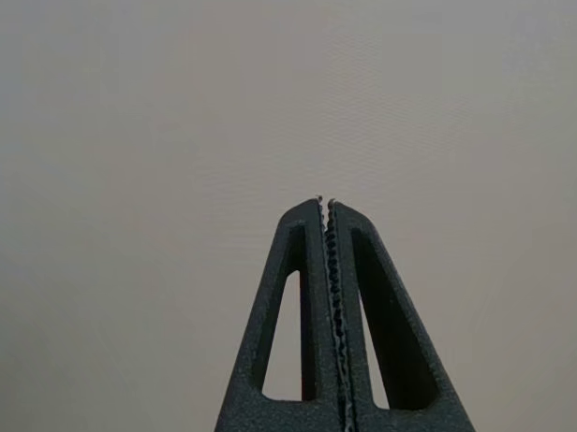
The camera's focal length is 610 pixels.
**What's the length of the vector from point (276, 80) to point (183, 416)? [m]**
About 0.43 metres apart.

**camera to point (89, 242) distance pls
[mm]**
Depth: 568 millimetres.

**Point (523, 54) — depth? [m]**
The depth is 0.45 metres.

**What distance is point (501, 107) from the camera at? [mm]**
It's roughly 467 millimetres from the lens.

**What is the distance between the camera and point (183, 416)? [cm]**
About 70 centimetres from the camera.

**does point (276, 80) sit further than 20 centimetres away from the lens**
Yep.

